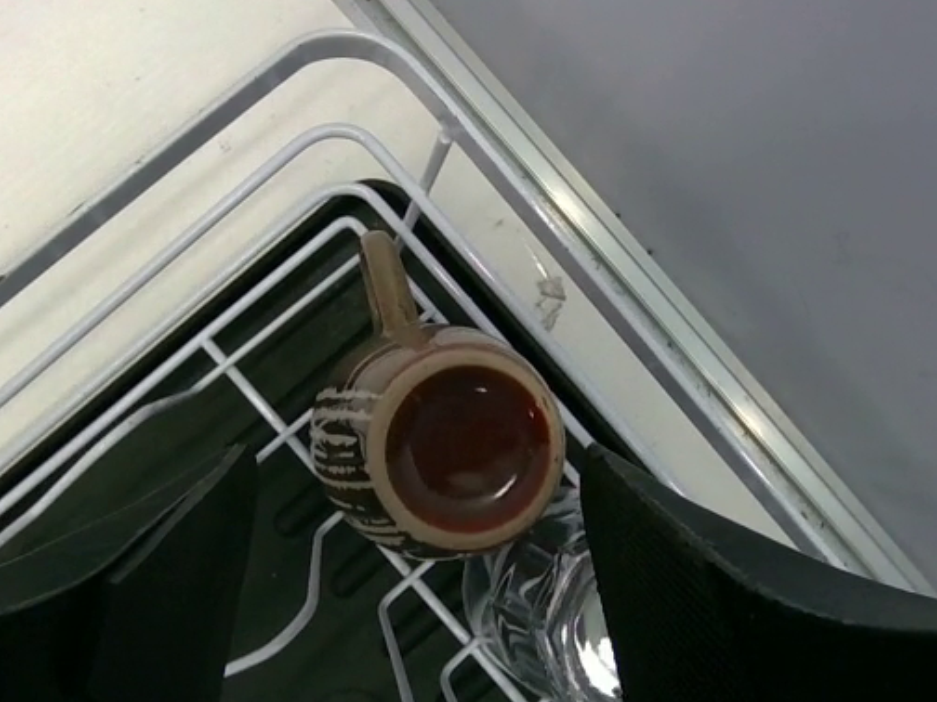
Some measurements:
Sliding the camera sideways to centre the dish rack near <205, 351>, which way should it move, left or right?

left

If you cut the photo in half but wanted to keep the part of the dish rack near <205, 351>, which half would you keep, right or left?

left

